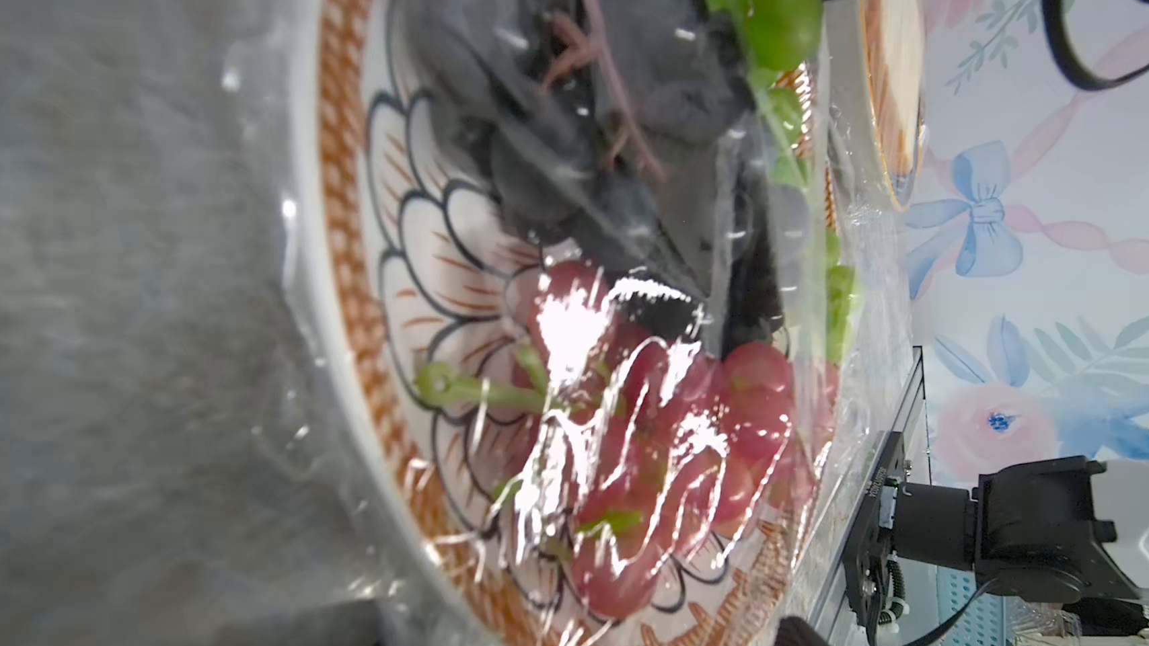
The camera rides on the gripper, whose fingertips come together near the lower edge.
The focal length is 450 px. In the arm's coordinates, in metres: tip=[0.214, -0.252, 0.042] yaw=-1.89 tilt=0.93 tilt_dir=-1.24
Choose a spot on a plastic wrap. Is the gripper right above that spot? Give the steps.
Plastic wrap: at (595, 415)
Going straight down, the gripper lands at: (518, 591)
Offset right in the picture ~ -0.001 m
Offset up in the picture ~ 0.043 m
Picture right, in the arm's axes = (cos(yaw), sin(yaw)) = (cos(-1.89), sin(-1.89)) = (-0.314, -0.949)
Picture up, in the arm's axes = (-sin(yaw), cos(yaw)) = (0.949, -0.314)
Move = offset right * picture right + offset up * picture up = -0.001 * (-0.314, -0.949) + 0.043 * (0.949, -0.314) = (0.041, -0.013) m
Goal = tip + move = (0.214, -0.252) + (0.041, -0.013) = (0.255, -0.265) m
Distance to move = sqrt(0.041**2 + (-0.013)**2) = 0.043 m
Lined up (within 0.02 m)? 0.043 >= 0.02, so no
